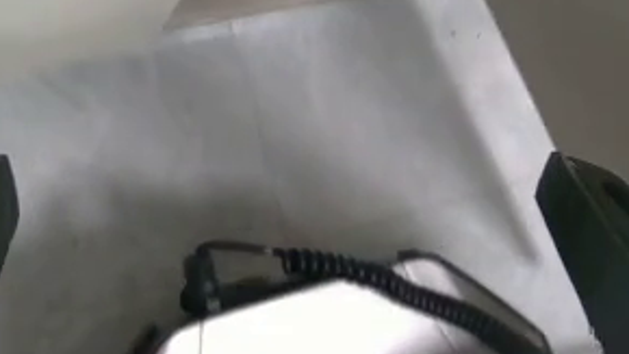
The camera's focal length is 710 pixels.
- Of the spot at pixel (42, 51) and the spot at pixel (608, 81), which has the smaller depth?
- the spot at pixel (42, 51)
- I'd like the distance from the camera to the spot at pixel (311, 161).
- 83.6 cm
- Tell me how far into the scene the spot at pixel (387, 107) sits, measured from the camera.
- 88.7 cm
- Which is farther away in this picture, the spot at pixel (341, 120) or the spot at pixel (100, 296)?
- the spot at pixel (341, 120)
- What distance separates the spot at pixel (274, 187) from the camera?
- 81.2 cm
- how far is the spot at pixel (42, 51) from the spot at pixel (311, 161) in real life
- 35.3 cm
